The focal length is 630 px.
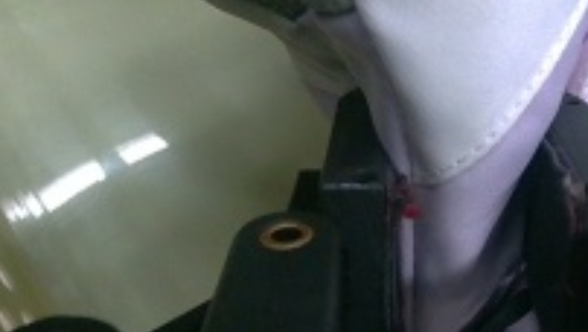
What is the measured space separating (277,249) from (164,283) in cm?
14.1

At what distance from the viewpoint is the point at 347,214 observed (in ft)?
0.25

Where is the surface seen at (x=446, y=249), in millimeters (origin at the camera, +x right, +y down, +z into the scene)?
(21, 11, 84)

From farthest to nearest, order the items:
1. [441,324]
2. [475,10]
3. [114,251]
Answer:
[114,251], [441,324], [475,10]

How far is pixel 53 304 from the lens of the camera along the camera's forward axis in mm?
200

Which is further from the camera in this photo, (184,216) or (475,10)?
(184,216)

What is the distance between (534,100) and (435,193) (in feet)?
0.06

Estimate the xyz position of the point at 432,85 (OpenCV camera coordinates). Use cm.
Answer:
(1.6, -0.9, 7.3)

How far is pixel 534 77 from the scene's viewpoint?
7.4 cm

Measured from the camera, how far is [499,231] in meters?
0.09

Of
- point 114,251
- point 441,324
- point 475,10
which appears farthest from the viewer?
point 114,251

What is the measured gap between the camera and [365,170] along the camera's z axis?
7.8cm

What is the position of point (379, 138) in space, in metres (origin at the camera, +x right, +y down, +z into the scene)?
(0.011, -0.004, 0.082)

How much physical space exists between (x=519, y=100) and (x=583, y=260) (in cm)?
2.0

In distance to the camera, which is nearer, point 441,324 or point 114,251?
point 441,324

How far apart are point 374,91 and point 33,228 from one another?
15.7 cm

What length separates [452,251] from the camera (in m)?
0.08

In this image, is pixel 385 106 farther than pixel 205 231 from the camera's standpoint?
No

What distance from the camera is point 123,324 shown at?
200mm

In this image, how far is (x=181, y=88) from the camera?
222mm

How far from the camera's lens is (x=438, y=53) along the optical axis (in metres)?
0.07

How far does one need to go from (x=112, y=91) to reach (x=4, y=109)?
0.03 metres
